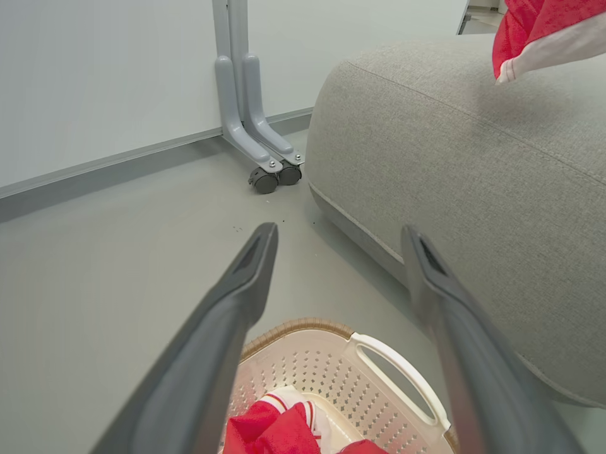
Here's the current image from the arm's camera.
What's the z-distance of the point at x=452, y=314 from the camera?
0.071 m
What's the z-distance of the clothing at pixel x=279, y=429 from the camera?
0.312 m
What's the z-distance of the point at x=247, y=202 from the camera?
0.683 m
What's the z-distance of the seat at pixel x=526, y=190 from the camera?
0.280 m
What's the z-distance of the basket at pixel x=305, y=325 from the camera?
0.326 m
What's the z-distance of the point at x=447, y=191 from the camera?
0.336 m
